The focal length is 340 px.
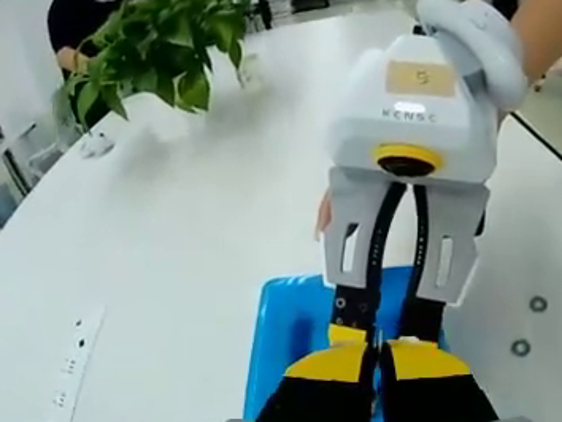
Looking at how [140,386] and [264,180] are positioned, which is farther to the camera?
[264,180]

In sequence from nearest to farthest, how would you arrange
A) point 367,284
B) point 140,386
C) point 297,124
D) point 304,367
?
1. point 304,367
2. point 367,284
3. point 140,386
4. point 297,124

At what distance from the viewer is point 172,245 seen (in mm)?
404

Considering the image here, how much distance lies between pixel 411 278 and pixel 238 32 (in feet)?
1.814

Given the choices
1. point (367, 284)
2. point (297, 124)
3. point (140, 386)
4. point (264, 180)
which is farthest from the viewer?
point (297, 124)

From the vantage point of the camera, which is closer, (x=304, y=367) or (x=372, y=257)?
(x=304, y=367)

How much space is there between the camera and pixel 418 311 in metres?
0.155

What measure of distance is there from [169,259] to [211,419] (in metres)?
0.203

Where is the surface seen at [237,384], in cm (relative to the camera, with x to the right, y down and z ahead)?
(-4.2, 13.7, 24.3)

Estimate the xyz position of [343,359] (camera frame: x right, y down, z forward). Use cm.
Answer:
(1.8, 4.8, 10.0)

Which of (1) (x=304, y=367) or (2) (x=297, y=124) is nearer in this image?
(1) (x=304, y=367)

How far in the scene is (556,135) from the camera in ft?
4.682

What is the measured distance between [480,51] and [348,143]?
0.210ft

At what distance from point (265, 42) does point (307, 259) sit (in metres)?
1.254

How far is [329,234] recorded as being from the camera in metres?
0.181

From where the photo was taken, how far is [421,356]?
94mm

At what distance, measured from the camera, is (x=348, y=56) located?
0.847m

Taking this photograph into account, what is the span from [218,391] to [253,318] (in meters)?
0.075

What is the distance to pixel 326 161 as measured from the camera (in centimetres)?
45.1

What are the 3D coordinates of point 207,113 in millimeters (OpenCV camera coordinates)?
(-178, -217, 740)

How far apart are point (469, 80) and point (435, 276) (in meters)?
0.098

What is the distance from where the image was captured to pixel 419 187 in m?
0.165

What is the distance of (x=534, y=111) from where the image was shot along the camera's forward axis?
1.676m
